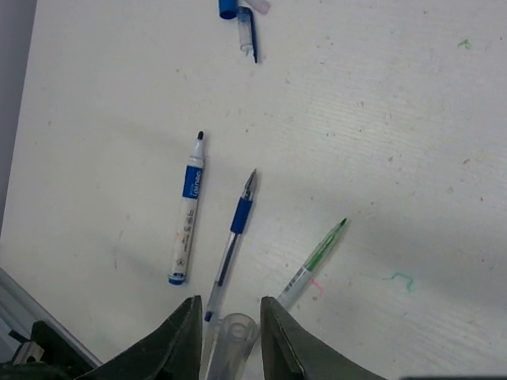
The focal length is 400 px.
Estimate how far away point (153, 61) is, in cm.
38.8
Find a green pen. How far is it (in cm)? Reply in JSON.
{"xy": [304, 274], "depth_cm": 30.0}
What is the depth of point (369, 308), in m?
0.27
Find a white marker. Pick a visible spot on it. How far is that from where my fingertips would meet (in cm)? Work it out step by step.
Where the fingertips would meet: at (231, 288), depth ~ 14.9 cm
White marker: at (187, 217), depth ~ 35.3 cm
Forward = object depth - fingertip depth = 35.3 - 14.9 = 20.4 cm
Right of the fingertips ~ -4.0 cm
Down from the fingertips ~ -3.7 cm
Total distance = sqrt(forward**2 + right**2 + down**2) = sqrt(20.4**2 + (-4.0)**2 + (-3.7)**2) = 21.1 cm
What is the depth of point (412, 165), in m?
0.25
